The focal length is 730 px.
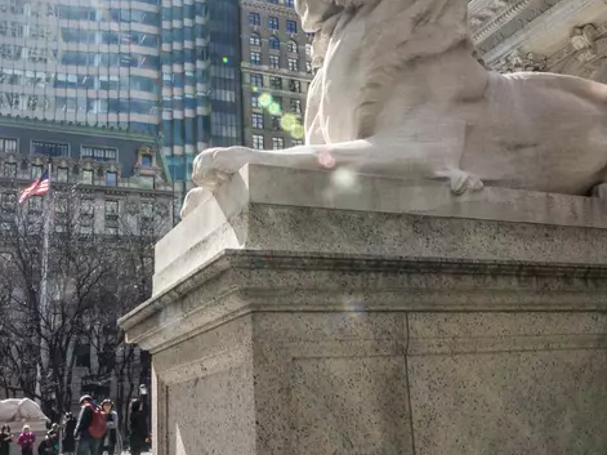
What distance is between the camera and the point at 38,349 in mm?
30840

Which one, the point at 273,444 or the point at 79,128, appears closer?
the point at 273,444

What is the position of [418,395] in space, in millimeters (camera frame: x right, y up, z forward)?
(402, -577, 2539)

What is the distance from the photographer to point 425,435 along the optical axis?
2518mm

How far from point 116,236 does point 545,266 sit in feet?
117

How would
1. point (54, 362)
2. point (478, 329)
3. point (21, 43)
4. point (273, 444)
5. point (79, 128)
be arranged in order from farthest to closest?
point (21, 43) > point (79, 128) > point (54, 362) > point (478, 329) > point (273, 444)

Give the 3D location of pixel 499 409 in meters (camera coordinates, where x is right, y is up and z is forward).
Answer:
(0.72, -0.66, 2.67)

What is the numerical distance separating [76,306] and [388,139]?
29.2 meters

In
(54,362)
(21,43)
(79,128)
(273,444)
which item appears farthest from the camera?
(21,43)

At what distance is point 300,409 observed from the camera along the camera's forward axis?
7.67 feet

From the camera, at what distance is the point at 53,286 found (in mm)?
31859

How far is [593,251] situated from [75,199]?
116 feet

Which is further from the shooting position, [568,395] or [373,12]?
[373,12]

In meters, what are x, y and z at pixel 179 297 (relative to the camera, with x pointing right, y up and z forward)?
(-0.44, -0.25, 2.73)

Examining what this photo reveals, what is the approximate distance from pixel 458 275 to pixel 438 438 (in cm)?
57

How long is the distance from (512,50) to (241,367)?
24.0 meters

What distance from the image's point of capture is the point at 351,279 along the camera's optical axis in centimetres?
246

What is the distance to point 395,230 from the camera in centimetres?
267

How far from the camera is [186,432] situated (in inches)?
116

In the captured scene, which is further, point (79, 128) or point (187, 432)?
point (79, 128)

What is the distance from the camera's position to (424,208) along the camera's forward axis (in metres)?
2.88

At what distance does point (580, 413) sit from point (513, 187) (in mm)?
1047

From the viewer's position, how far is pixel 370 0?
3425 mm
